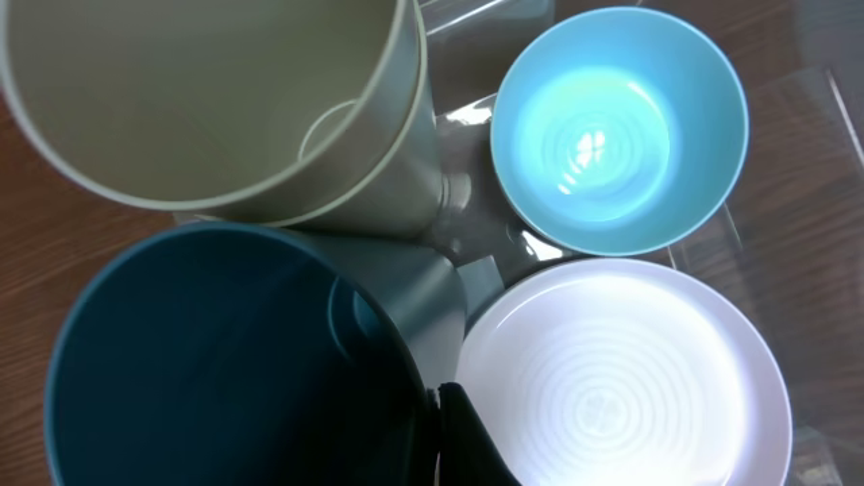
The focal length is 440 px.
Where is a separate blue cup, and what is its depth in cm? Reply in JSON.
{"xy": [623, 122], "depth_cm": 25.0}
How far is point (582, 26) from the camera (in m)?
0.216
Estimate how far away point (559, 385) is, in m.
0.266
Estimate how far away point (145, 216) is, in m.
0.321
